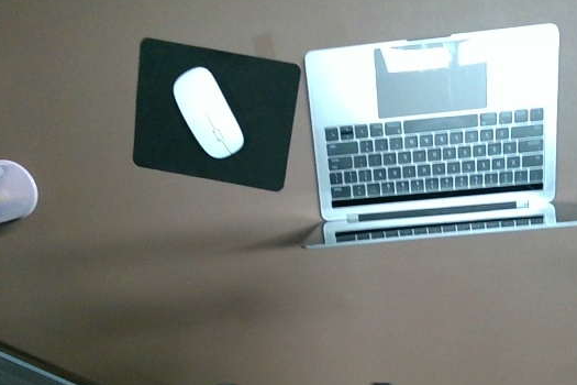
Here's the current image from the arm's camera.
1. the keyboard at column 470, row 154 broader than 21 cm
nope
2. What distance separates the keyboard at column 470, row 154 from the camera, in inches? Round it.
approx. 21 in
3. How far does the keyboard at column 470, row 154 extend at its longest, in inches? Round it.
approx. 11 in
